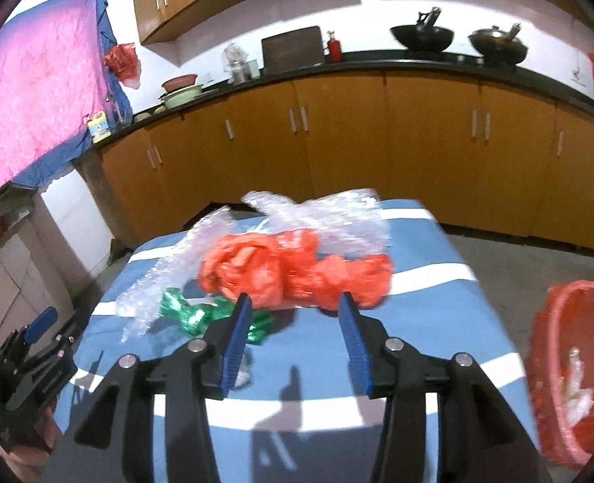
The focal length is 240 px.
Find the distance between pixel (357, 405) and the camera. 6 in
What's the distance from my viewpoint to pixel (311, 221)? 10 in
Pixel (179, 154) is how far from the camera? 50 in
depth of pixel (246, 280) 8 in
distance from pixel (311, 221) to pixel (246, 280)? 4 in
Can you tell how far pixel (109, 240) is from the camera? 55 in
